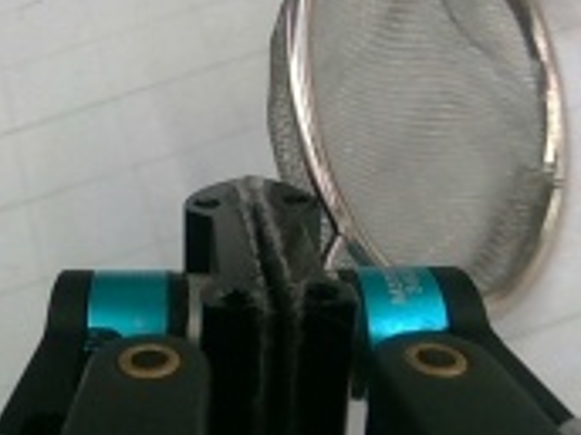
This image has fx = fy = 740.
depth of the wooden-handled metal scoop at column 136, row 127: wooden-handled metal scoop not visible
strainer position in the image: column 423, row 99
